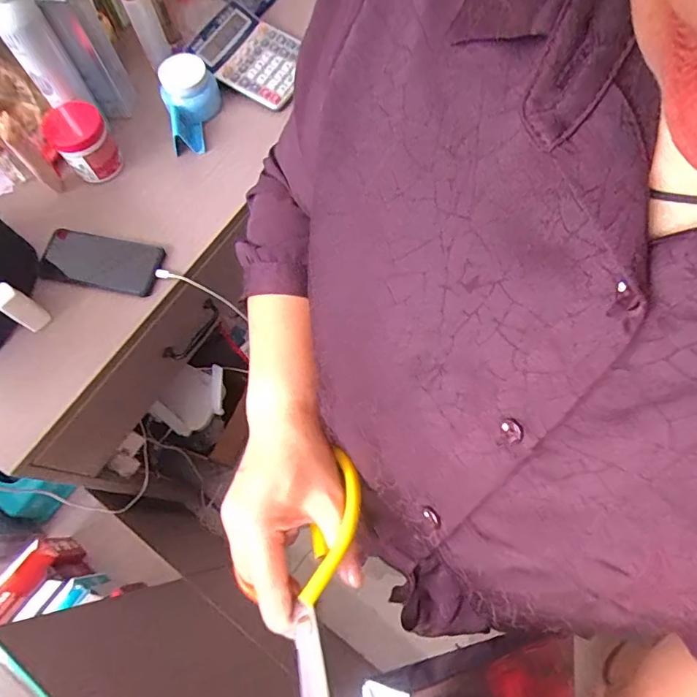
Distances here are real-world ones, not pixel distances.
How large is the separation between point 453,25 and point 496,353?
0.134 meters

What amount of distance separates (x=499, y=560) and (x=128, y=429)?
0.672 meters

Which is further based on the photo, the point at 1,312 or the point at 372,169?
the point at 1,312

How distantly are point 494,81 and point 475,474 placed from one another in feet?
0.538

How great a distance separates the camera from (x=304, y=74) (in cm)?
28.9

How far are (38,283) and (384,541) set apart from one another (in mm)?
562

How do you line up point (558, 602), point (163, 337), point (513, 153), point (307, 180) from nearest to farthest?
point (513, 153) → point (558, 602) → point (307, 180) → point (163, 337)

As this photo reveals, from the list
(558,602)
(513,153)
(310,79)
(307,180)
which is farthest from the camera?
(307,180)

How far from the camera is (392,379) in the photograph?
0.243 meters

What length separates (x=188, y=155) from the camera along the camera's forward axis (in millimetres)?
729

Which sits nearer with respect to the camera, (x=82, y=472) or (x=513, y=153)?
(x=513, y=153)

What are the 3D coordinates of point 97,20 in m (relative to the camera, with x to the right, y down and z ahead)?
(-0.381, -0.499, 0.733)

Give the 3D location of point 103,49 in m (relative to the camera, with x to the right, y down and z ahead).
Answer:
(-0.370, -0.452, 0.729)

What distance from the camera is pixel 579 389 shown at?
7.03 inches

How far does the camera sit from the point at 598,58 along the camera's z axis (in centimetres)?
14.4

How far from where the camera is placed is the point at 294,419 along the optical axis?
0.329 m

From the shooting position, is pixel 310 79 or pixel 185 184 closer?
pixel 310 79

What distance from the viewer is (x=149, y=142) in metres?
0.781

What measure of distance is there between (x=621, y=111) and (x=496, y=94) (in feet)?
0.188

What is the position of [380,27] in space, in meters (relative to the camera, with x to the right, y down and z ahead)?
(0.015, -0.150, 0.225)

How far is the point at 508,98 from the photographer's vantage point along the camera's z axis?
18.5cm

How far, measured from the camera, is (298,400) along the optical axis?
335 mm

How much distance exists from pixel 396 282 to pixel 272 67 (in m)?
0.701
